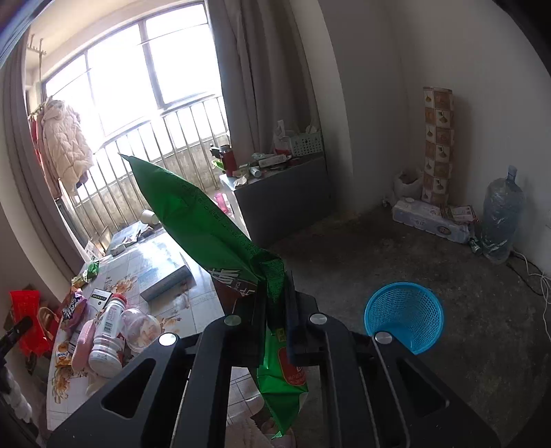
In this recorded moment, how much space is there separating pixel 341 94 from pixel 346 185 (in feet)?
1.86

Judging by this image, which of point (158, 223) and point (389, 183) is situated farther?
point (389, 183)

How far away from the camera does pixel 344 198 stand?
4.394 feet

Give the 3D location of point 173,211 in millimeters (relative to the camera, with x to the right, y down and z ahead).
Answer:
(-47, -8, 91)

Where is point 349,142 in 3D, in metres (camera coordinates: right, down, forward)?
(0.424, -0.476, 1.072)

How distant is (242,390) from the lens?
8.69 inches

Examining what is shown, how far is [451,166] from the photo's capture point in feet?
2.84

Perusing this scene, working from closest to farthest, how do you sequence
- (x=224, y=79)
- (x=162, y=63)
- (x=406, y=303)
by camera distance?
1. (x=406, y=303)
2. (x=224, y=79)
3. (x=162, y=63)

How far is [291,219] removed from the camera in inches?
49.39

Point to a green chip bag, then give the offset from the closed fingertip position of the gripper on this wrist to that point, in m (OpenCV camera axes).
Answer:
[206, 220], offset (-0.032, -0.040, -0.036)

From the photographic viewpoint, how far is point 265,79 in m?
1.07

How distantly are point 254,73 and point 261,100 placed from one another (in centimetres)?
19.0

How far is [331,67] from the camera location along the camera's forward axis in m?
0.86

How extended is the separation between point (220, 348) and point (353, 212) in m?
1.38

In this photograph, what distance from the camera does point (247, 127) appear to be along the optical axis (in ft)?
4.06

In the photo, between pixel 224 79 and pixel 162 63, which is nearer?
pixel 224 79

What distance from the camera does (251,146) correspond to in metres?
1.31

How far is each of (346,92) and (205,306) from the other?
1141 millimetres
